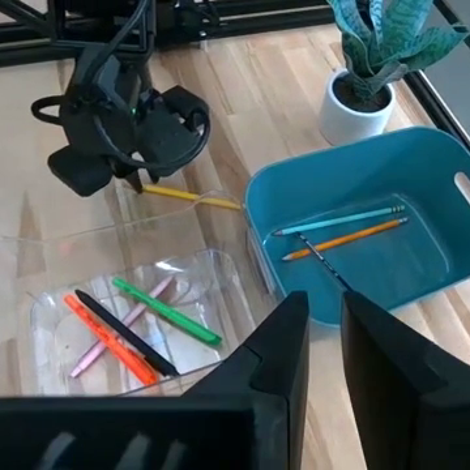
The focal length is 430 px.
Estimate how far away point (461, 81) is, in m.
2.118
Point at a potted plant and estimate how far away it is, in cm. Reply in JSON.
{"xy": [391, 50], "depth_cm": 54.6}
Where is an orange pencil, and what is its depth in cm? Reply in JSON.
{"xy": [141, 370], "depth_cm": 44.5}
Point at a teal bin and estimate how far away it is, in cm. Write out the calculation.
Pixel: (400, 169)
Endpoints: (359, 142), (404, 303)
Span in the image = sqrt((404 - 359)^2 + (303 - 142)^2) = 167 px
Physical span ≈ 20.6 cm
Distance = focal length * physical span / span in the image = 430 * 20.6 / 167 = 53.0 cm
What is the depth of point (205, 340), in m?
0.467
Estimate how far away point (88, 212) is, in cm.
52.7
